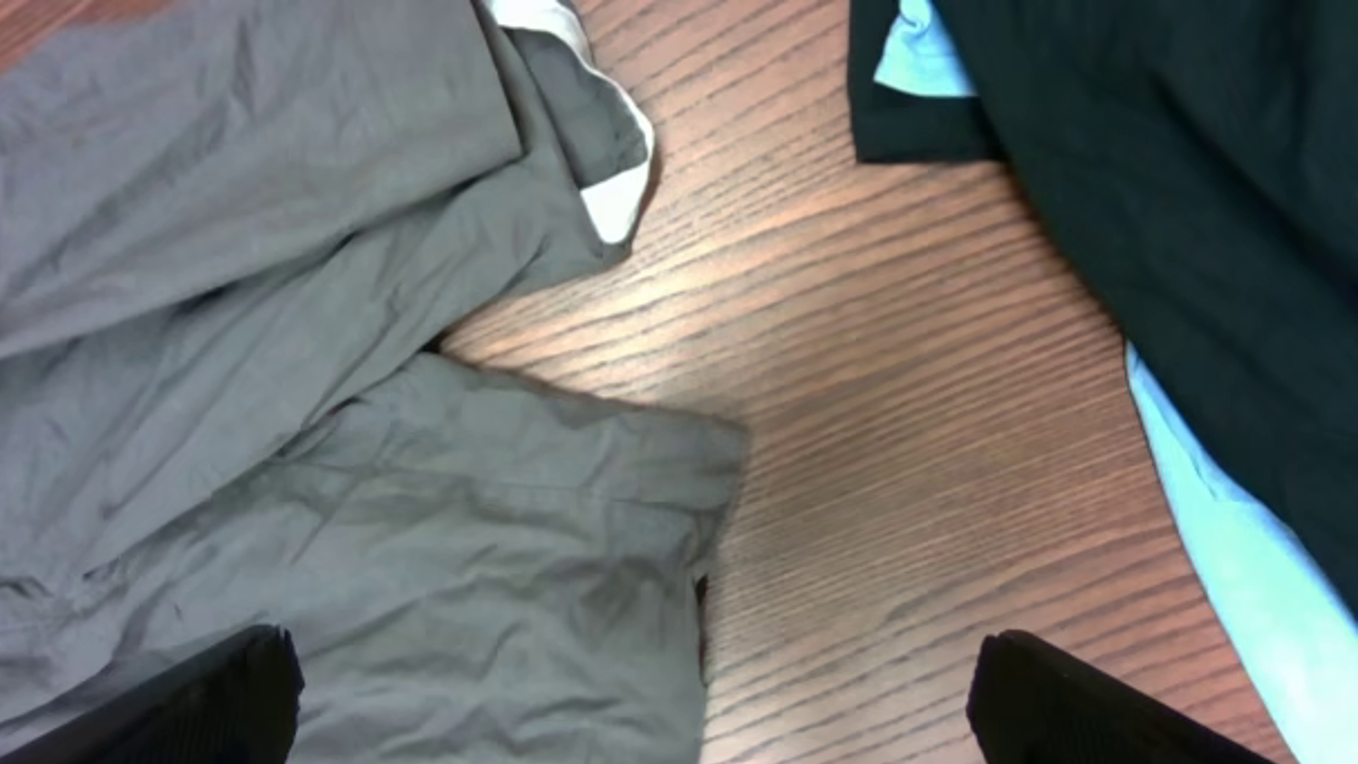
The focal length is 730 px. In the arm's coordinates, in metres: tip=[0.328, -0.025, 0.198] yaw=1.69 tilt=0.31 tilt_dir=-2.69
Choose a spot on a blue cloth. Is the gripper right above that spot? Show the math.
Blue cloth: at (1285, 617)
Spot straight below the gripper: (689, 418)
Offset right in the picture ≈ 0.223 m
Offset up in the picture ≈ -0.067 m
Picture right, in the arm's axes = (cos(yaw), sin(yaw)) = (cos(1.69), sin(1.69)) = (-0.119, 0.993)
Picture up, in the arm's axes = (-sin(yaw), cos(yaw)) = (-0.993, -0.119)
Move = offset right × picture right + offset up × picture up = 0.223 × (-0.119, 0.993) + (-0.067) × (-0.993, -0.119) = (0.040, 0.229) m
Target = tip + move = (0.328, -0.025) + (0.040, 0.229) = (0.368, 0.204) m
Length of the move = √(0.040² + 0.229²) = 0.232 m
Lined up (within 0.02 m)? 0.232 ≥ 0.02, so no
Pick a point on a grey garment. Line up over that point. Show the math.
Grey garment: at (254, 180)
Spot straight below the gripper: (689, 418)
Offset right in the picture ≈ -0.180 m
Offset up in the picture ≈ 0.096 m
Picture right, in the arm's axes = (cos(yaw), sin(yaw)) = (cos(1.69), sin(1.69)) = (-0.119, 0.993)
Picture up, in the arm's axes = (-sin(yaw), cos(yaw)) = (-0.993, -0.119)
Move = offset right × picture right + offset up × picture up = -0.180 × (-0.119, 0.993) + 0.096 × (-0.993, -0.119) = (-0.074, -0.190) m
Target = tip + move = (0.328, -0.025) + (-0.074, -0.190) = (0.254, -0.215) m
Length of the move = √((-0.074)² + (-0.190)²) = 0.204 m
Already lined up (within 0.02 m)? 0.204 ≥ 0.02, so no
